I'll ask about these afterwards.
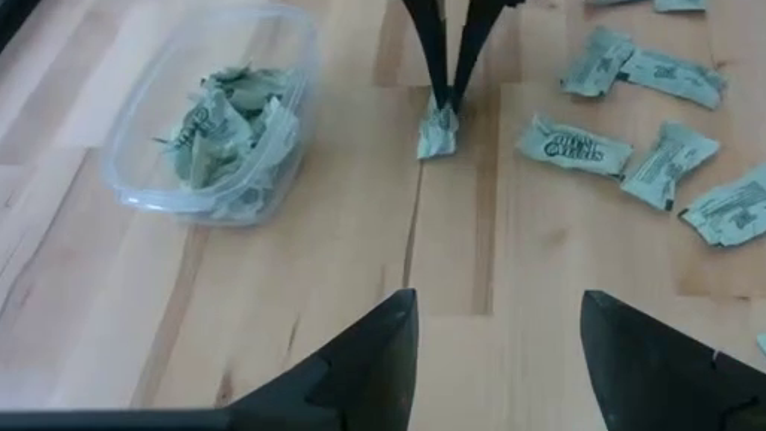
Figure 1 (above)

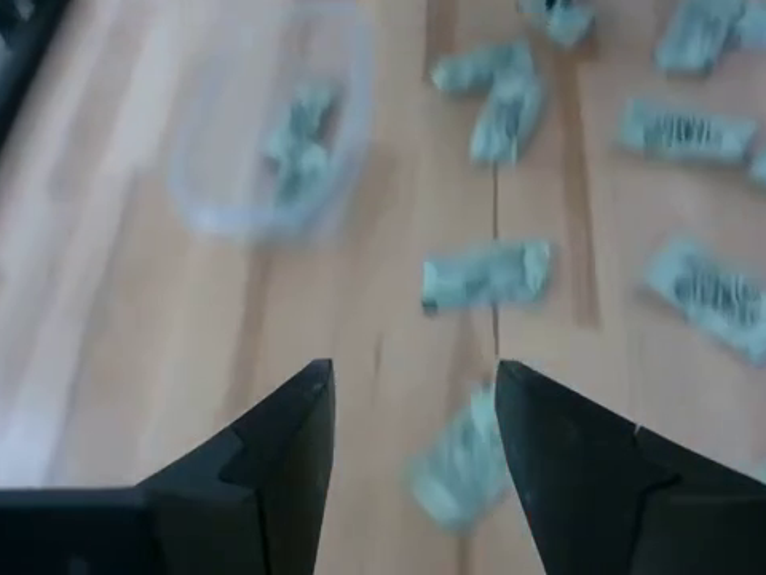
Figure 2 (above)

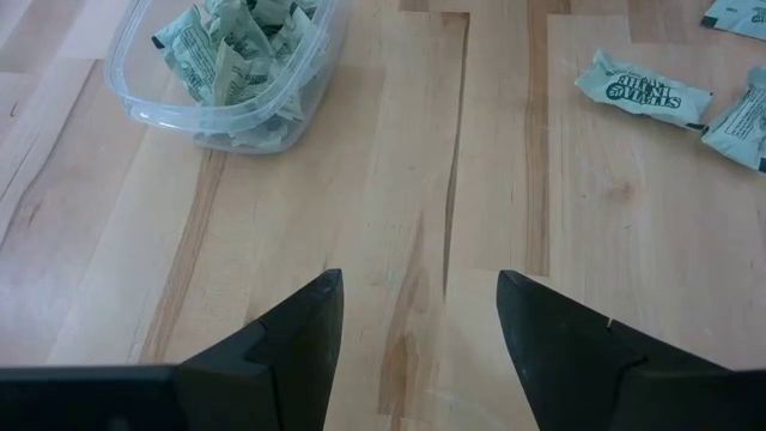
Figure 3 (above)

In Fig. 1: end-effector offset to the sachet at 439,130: Left: 22 millimeters / up: 11 millimeters / forward: 194 millimeters
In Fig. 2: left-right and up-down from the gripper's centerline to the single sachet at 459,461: Right: 27 millimeters / down: 84 millimeters
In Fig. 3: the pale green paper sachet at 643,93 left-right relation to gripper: Right
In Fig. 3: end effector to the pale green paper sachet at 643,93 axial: 102 millimeters
